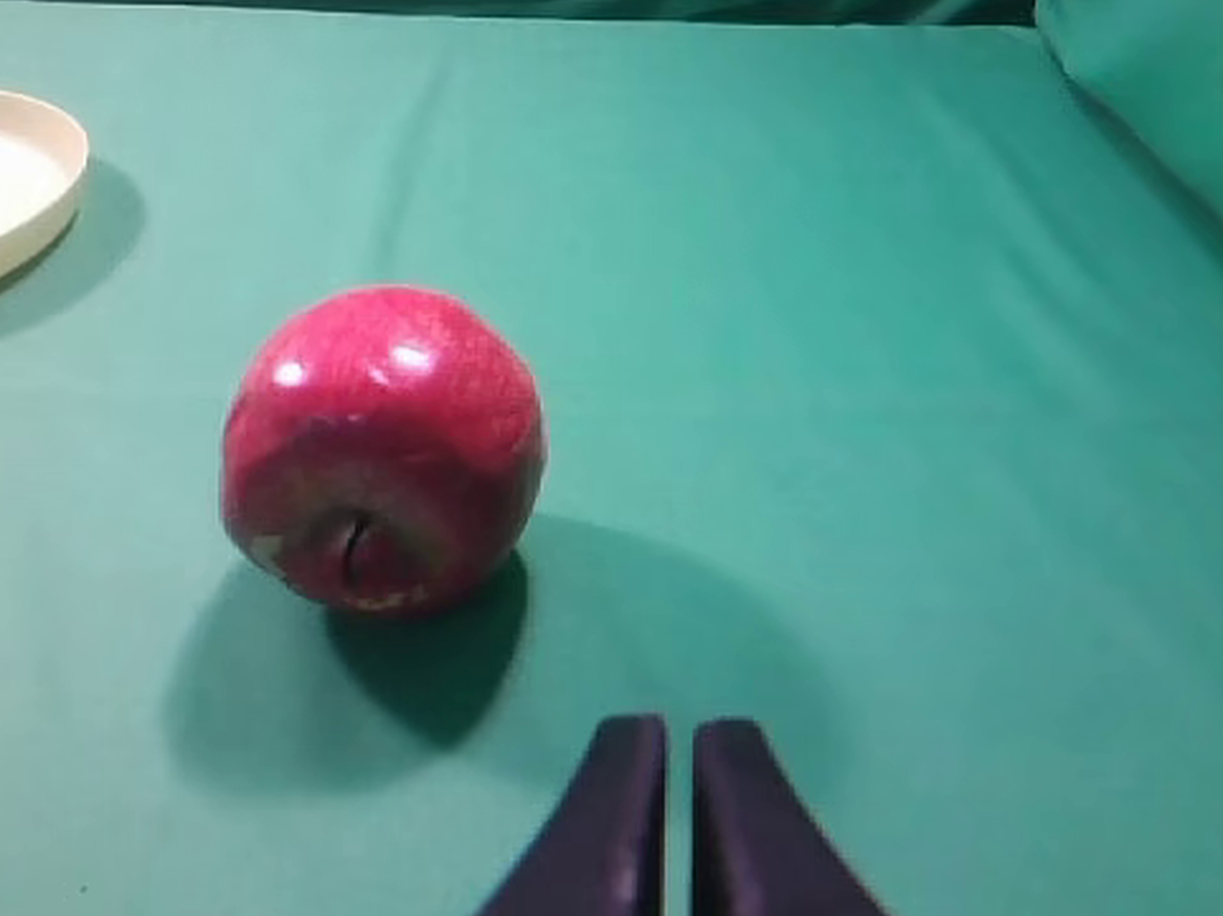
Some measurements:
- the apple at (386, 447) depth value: 27 cm
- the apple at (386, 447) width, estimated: 7 cm
